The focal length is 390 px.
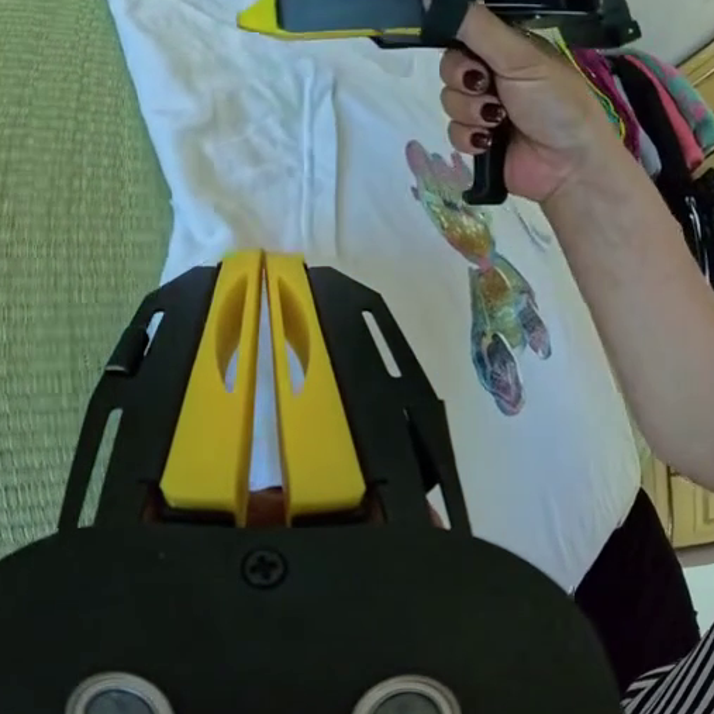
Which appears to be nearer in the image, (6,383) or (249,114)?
(6,383)

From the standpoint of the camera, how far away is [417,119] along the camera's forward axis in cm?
42.5

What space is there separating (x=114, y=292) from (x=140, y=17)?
0.800 ft

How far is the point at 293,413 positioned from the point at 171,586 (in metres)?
0.040

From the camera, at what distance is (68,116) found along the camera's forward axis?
0.579 feet

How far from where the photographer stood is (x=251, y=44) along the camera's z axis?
27.6 cm

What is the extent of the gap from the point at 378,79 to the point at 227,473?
0.473 metres

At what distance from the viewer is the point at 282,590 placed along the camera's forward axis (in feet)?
0.170

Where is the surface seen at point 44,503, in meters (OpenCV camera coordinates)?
(-0.146, 0.082, 0.150)

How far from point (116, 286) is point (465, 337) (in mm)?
303

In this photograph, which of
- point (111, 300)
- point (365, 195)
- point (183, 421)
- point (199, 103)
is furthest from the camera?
point (365, 195)

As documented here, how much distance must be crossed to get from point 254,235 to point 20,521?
0.717 feet

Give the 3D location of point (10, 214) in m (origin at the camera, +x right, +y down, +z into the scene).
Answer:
(-0.192, -0.072, 0.152)

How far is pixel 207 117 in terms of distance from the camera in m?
0.234

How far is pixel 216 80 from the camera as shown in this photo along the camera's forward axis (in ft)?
0.804

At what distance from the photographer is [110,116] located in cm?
19.7

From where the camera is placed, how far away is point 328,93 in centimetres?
31.8

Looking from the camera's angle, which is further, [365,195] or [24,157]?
[365,195]

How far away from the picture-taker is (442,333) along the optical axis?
0.356 metres

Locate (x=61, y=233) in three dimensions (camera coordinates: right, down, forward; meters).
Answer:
(-0.166, -0.065, 0.172)

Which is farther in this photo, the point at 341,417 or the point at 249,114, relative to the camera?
the point at 249,114

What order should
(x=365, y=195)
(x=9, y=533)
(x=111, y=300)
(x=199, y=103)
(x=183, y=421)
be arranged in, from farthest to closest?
(x=365, y=195) > (x=199, y=103) > (x=111, y=300) > (x=9, y=533) > (x=183, y=421)

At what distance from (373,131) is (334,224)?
0.148 metres
